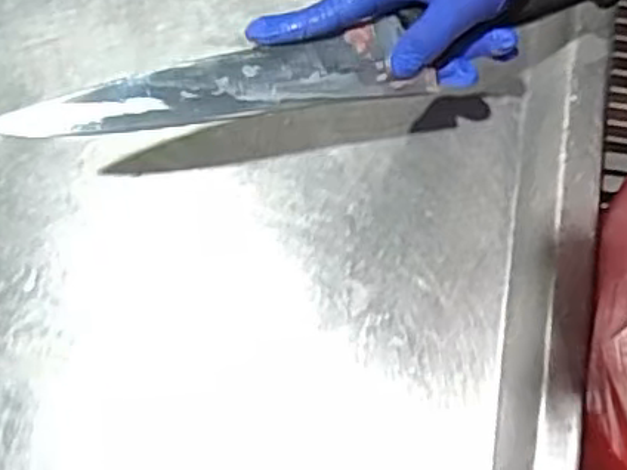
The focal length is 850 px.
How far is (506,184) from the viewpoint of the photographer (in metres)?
0.557

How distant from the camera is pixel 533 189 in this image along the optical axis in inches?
21.51

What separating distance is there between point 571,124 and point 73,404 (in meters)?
0.366

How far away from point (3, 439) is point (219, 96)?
257 millimetres

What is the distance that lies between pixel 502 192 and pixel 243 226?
17.4 centimetres

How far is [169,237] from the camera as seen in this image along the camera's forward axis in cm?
57.6

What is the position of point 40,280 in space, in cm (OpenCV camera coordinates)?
(-17.6, 2.9, 56.7)

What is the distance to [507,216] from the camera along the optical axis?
1.817 ft

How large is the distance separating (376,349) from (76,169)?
233 millimetres

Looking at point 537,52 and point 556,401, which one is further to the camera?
point 537,52

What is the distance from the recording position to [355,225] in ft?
1.826

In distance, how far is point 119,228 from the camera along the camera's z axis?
57.6 centimetres

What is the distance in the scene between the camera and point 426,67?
1.569 feet

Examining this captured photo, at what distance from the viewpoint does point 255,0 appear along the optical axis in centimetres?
60.0

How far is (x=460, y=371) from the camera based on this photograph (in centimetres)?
54.8

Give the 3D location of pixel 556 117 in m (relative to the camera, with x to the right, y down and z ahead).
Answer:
(0.161, -0.078, 0.547)

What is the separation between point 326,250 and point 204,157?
0.342ft

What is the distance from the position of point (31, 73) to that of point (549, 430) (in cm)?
42.0

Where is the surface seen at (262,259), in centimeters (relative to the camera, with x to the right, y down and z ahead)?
(-3.3, 1.6, 57.0)
